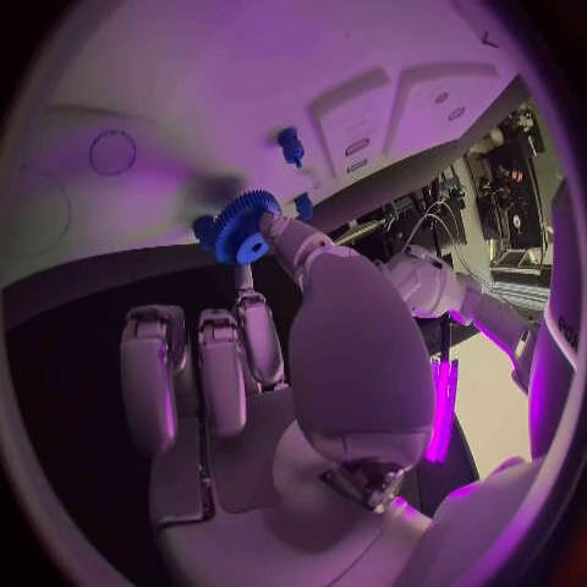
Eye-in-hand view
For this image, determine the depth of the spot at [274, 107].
Close to 6.8 centimeters.
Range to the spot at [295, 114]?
Maybe 7.8 centimeters.
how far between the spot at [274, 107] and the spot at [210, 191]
I get 7.0 centimeters.
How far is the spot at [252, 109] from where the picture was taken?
The camera is 6.4 centimeters from the spot at [252, 109].
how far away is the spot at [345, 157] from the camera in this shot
That's 12.9 centimeters.
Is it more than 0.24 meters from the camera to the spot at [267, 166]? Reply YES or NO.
NO
